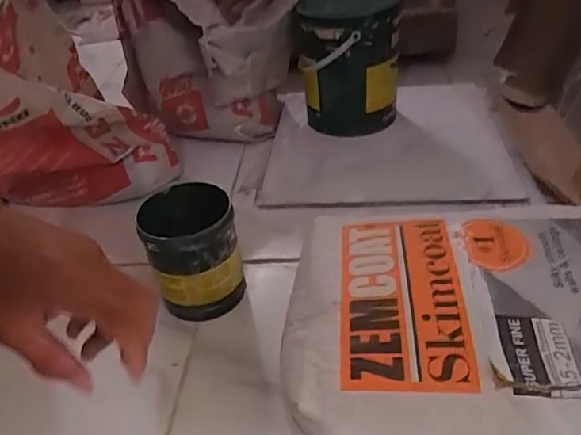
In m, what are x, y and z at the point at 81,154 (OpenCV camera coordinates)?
(-0.318, -0.095, 0.795)

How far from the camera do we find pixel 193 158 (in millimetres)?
1021

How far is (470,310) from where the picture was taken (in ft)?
1.47

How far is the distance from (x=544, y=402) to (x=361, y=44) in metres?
0.61

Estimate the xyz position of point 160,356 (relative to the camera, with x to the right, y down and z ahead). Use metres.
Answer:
(-0.147, 0.158, 0.594)

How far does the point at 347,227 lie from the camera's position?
0.55 metres

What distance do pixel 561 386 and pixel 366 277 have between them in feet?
0.58

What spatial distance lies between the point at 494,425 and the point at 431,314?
0.10 m

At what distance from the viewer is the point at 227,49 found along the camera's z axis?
817mm

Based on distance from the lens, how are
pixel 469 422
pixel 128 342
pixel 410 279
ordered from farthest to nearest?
pixel 410 279, pixel 469 422, pixel 128 342

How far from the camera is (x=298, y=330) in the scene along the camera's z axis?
49.0 cm

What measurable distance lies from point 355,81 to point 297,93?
0.662 feet

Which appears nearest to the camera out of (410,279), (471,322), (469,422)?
(469,422)

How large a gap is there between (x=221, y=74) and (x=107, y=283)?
61.6cm

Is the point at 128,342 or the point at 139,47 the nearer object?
the point at 128,342

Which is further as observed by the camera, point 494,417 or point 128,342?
point 494,417

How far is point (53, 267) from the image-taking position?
12.34 inches

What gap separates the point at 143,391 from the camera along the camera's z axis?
570 millimetres

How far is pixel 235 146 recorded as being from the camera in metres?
0.96

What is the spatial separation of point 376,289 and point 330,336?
6.2 cm

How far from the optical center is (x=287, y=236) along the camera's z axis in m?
0.80

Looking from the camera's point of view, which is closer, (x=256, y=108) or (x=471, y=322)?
(x=471, y=322)

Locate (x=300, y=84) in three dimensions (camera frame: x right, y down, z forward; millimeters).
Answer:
(18, -260, 1037)
